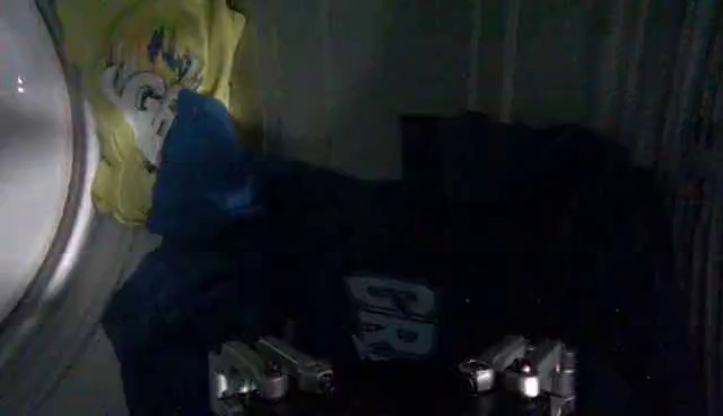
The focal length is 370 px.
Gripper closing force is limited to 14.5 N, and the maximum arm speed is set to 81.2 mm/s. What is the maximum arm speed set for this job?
81.2 mm/s
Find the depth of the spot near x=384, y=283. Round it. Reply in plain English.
The camera is 31 centimetres from the spot near x=384, y=283.
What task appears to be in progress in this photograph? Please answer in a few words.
Handling laundry
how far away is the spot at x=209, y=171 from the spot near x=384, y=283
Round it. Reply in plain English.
Approximately 19 centimetres.
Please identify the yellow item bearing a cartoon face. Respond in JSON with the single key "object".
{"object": "garment"}
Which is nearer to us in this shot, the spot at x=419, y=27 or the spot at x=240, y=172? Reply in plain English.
The spot at x=419, y=27.
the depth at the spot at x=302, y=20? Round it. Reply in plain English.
I'd say 32 centimetres.
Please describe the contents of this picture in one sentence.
In a dimly lit scene, a yellow garment with a cartoon face print and dark blue fabric with pale lettering lie on a grooved surface, with a pair of metallic gripper jaws visible at the lower edge.
